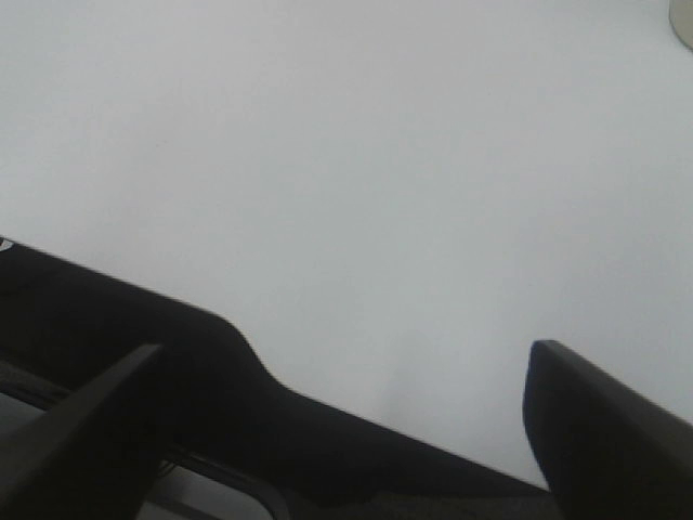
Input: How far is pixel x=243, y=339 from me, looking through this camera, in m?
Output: Maybe 0.319 m.
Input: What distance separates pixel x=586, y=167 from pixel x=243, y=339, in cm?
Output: The distance is about 24.1 cm.
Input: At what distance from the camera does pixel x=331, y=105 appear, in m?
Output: Roughly 0.361 m.
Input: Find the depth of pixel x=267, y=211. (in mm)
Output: Close to 341 mm.
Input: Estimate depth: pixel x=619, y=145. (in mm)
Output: 354 mm or so.
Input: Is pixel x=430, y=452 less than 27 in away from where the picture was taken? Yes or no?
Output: Yes.
